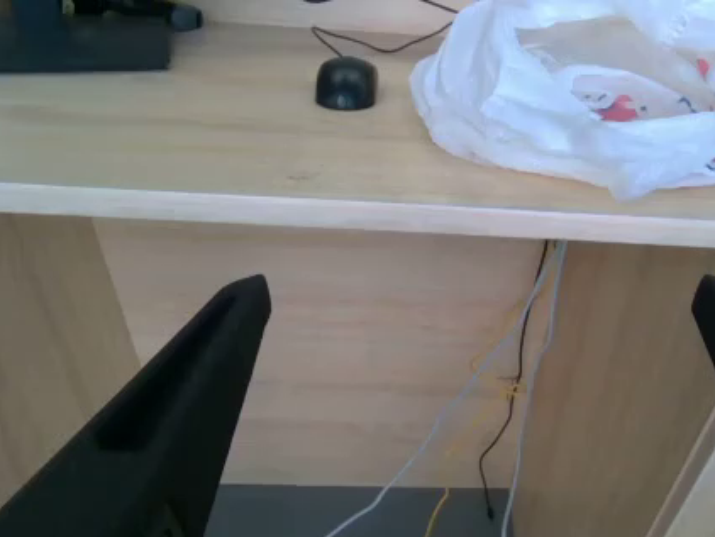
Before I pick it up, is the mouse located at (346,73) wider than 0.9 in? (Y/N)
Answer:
Y
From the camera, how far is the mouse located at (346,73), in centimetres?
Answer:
44.2 cm
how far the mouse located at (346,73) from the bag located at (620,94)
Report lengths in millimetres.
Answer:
220 mm
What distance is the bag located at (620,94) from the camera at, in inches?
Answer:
17.2 in
